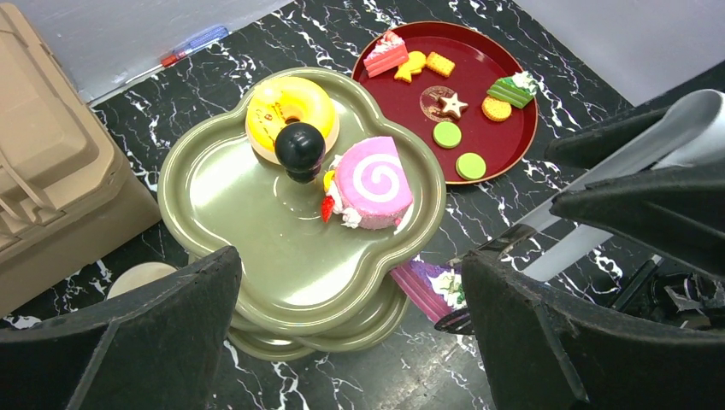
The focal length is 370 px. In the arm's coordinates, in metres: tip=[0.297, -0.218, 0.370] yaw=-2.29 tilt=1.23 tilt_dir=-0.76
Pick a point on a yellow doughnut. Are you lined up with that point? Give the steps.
Yellow doughnut: pixel (288, 100)
Going straight down, the gripper lands at: (333, 289)
Error right in the image ≈ -0.037 m
Error up in the image ≈ 0.129 m
Image right, in the arm's axes = (cos(yaw), sin(yaw)) = (cos(-2.29), sin(-2.29)) = (-0.659, -0.752)
Image up, in the arm's axes = (-sin(yaw), cos(yaw)) = (0.752, -0.659)
Move = error right · image right + error up · image up = -0.037 · (-0.659, -0.752) + 0.129 · (0.752, -0.659) = (0.121, -0.057) m
Goal = tip + move = (0.297, -0.218) + (0.121, -0.057) = (0.418, -0.275) m
Distance to move = √(0.121² + (-0.057)²) = 0.134 m
Lined up (within 0.02 m)? 0.134 ≥ 0.02, so no
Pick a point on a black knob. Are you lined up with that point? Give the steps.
Black knob: pixel (300, 141)
Going straight down, the gripper lands at: (333, 289)
Error right in the image ≈ -0.024 m
Error up in the image ≈ 0.070 m
Image right, in the arm's axes = (cos(yaw), sin(yaw)) = (cos(-2.29), sin(-2.29)) = (-0.659, -0.752)
Image up, in the arm's axes = (-sin(yaw), cos(yaw)) = (0.752, -0.659)
Move = error right · image right + error up · image up = -0.024 · (-0.659, -0.752) + 0.070 · (0.752, -0.659) = (0.068, -0.028) m
Goal = tip + move = (0.297, -0.218) + (0.068, -0.028) = (0.365, -0.246) m
Distance to move = √(0.068² + (-0.028)²) = 0.074 m
Lined up (within 0.02 m)? 0.074 ≥ 0.02, so no
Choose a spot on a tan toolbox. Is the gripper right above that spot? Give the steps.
Tan toolbox: pixel (79, 207)
Going straight down, the gripper lands at: (333, 289)
Error right in the image ≈ -0.225 m
Error up in the image ≈ 0.078 m
Image right, in the arm's axes = (cos(yaw), sin(yaw)) = (cos(-2.29), sin(-2.29)) = (-0.659, -0.752)
Image up, in the arm's axes = (-sin(yaw), cos(yaw)) = (0.752, -0.659)
Move = error right · image right + error up · image up = -0.225 · (-0.659, -0.752) + 0.078 · (0.752, -0.659) = (0.207, 0.118) m
Goal = tip + move = (0.297, -0.218) + (0.207, 0.118) = (0.504, -0.100) m
Distance to move = √(0.207² + 0.118²) = 0.238 m
Lined up (within 0.02 m)? 0.238 ≥ 0.02, so no
